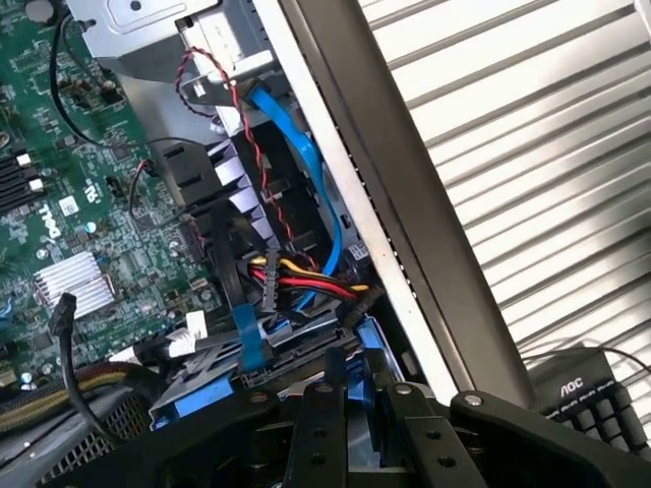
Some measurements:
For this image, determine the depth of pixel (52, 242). 31.1 centimeters, roughly.
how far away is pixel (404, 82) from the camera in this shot I'd estimate 36.5 centimeters.
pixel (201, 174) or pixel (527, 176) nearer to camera That would be pixel (201, 174).
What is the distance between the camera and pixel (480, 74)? I'd estimate 37.2 centimeters.
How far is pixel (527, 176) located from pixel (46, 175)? My estimate is 41.3 centimeters.
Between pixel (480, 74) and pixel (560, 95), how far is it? ~8.2 centimeters
